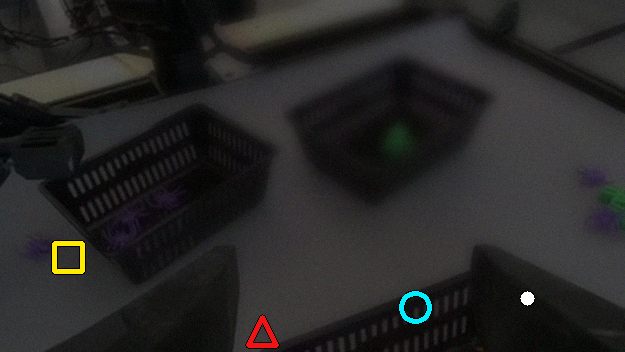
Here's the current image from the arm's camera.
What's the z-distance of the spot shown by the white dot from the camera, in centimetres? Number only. 8.4
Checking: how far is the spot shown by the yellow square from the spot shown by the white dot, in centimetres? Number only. 40.0
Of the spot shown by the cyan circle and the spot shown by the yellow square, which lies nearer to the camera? spot shown by the cyan circle
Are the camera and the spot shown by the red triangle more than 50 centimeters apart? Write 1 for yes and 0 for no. 0
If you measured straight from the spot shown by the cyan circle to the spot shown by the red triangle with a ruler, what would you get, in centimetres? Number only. 10.8
